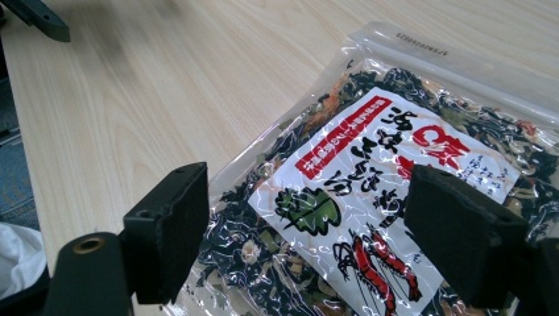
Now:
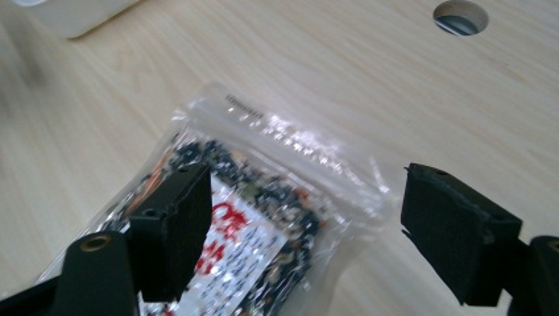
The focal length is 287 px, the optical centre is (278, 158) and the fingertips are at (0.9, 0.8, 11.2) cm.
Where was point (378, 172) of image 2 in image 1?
out of view
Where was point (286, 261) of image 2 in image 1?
[528, 196]
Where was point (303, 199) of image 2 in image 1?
[530, 133]
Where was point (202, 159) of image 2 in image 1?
[388, 85]
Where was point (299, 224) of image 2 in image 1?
[529, 159]
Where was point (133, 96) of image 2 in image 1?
[284, 30]
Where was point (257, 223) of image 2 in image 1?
[480, 151]
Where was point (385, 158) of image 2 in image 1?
out of view
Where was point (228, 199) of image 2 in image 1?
[436, 123]
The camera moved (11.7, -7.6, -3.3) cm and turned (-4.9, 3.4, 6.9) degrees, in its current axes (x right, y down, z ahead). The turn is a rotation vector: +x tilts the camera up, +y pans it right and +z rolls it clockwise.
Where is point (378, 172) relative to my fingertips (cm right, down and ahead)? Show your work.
Same point in image 1: out of view, so can't triangulate
Depth: about 21.8 cm
Right of the camera = (x - centre x) * depth / focal length = (378 - 278) * 21.8 / 287 = 7.6 cm
Down from the camera = (y - centre y) * depth / focal length = (172 - 158) * 21.8 / 287 = 1.1 cm
From the fingertips = (right, down, depth) - fingertips = (7.6, 1.1, 21.8) - (0.9, 0.8, 11.2) = (6.7, 0.3, 10.6) cm
Between the fingers? no
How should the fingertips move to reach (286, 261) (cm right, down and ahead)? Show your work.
Same point in image 1: (528, 196)
Lens distortion: small
Corrected for the turn = (528, 196) rotated by (4.9, -3.4, -6.9) degrees = (500, 142)
Parallax in x = 500 - 286 = 214 px
Pixels from centre = 500 - 278 = 222 px
Depth = (focal length * move right - pixels from centre * move ahead) / parallax = (287 * 11.7 - 222 * (-3.3)) / 214 = (3357.9 - (-732.6)) / 214 = 4090.5 / 214 = 19.1 cm
Right of the camera = (x - centre x) * depth / focal length = (286 - 278) * 19.1 / 287 = 0.5 cm
Down from the camera = (y - centre y) * depth / focal length = (261 - 158) * 19.1 / 287 = 6.9 cm
From the fingertips = (right, down, depth) - fingertips = (0.5, 6.9, 19.1) - (0.9, 0.8, 11.2) = (-0.4, 6.1, 7.9) cm
Between the fingers? no
